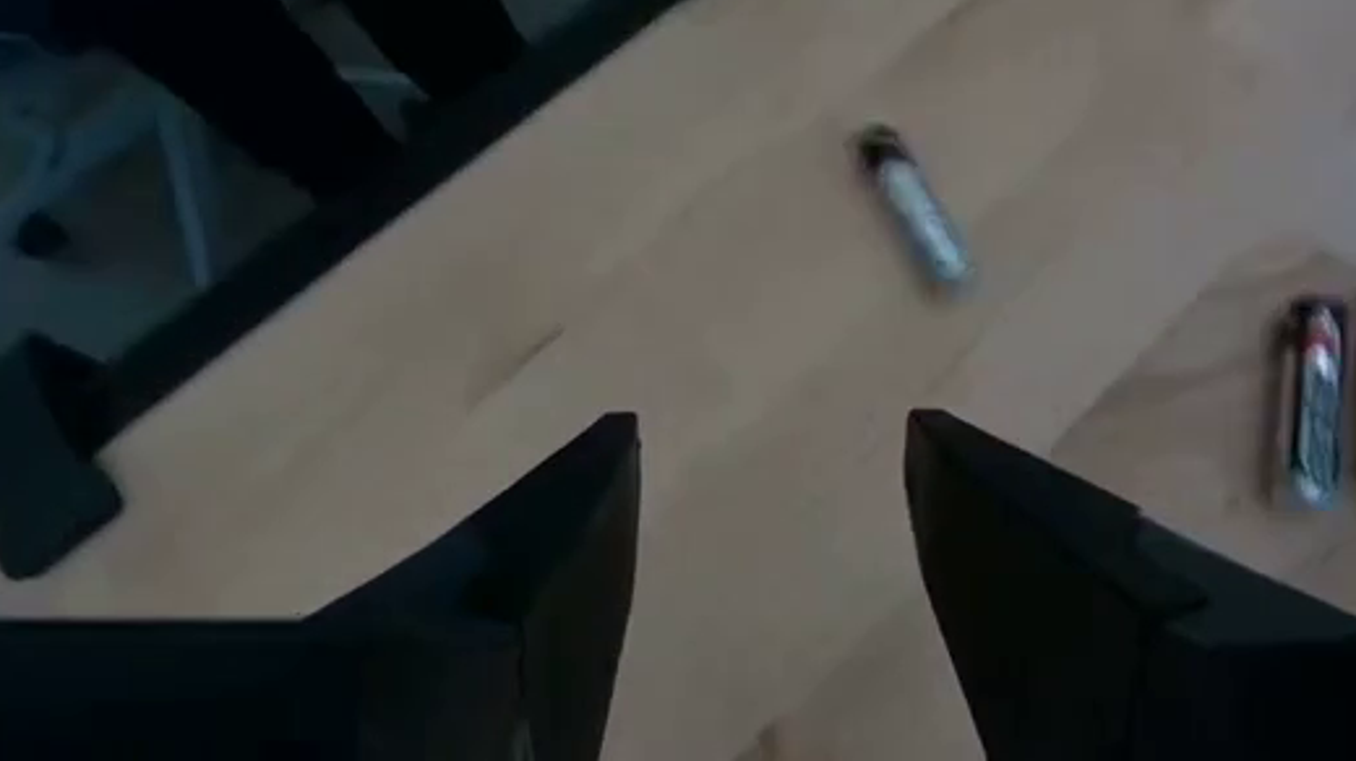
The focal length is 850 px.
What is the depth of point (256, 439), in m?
0.20
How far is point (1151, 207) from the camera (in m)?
0.19
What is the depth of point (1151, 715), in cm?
5.8
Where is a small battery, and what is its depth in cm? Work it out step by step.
Position in the image: (1315, 319)
Opposite edges: (1307, 506), (1313, 298)
Size in pixels = √((1313 − 1307)² + (506 − 298)²) = 208 px
True size ≈ 4.3 cm
Distance from the camera = focal length × true size / size in pixels = 850 × 4.3 / 208 = 17.6 cm
